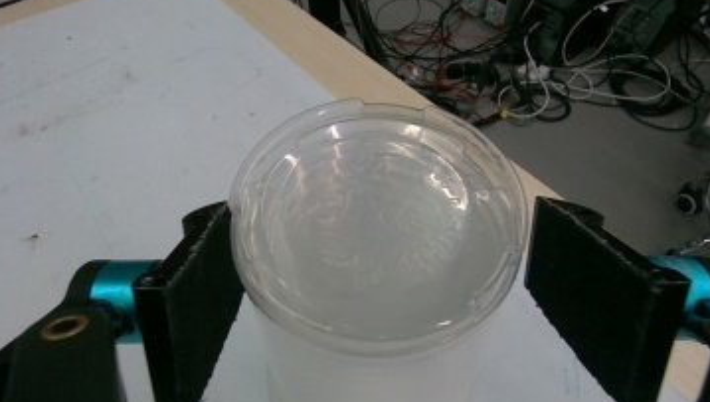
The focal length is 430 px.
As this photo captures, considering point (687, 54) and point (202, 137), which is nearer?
point (202, 137)

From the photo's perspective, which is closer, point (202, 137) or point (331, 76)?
point (202, 137)

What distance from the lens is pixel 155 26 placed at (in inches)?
17.12

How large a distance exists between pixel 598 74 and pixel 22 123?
1467mm

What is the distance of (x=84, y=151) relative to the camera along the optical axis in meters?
0.333

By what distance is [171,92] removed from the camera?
1.224ft

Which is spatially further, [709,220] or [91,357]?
[709,220]

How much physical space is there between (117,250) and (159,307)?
0.808ft

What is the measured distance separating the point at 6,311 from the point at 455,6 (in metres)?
1.673

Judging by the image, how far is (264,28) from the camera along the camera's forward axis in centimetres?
46.1

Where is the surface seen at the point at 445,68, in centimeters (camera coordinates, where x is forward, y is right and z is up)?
(138.4, 28.8, 42.2)

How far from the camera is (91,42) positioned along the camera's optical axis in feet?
1.385

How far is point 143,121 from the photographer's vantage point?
1.153 ft

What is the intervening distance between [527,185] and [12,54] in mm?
494

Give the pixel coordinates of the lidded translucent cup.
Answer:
[376, 298]

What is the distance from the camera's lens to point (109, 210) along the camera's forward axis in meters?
0.298

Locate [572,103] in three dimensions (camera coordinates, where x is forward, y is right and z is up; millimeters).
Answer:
(1310, 651, 290)

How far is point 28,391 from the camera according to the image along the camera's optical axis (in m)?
0.050
